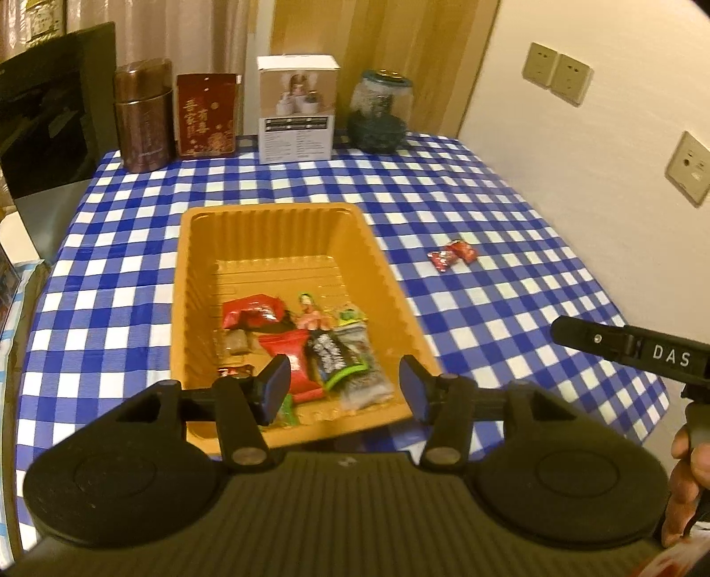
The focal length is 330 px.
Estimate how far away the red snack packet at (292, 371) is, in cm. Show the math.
Physical size ≈ 6.7 cm
Opposite edges: (283, 332), (300, 402)
Size in the image = √((300 - 283)² + (402 - 332)²) = 72 px
Depth = focal length · physical size / size in the image = 330 · 6.7 / 72 = 30.7 cm
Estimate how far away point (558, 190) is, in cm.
55.4
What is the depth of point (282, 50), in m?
0.527
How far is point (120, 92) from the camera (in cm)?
38.8
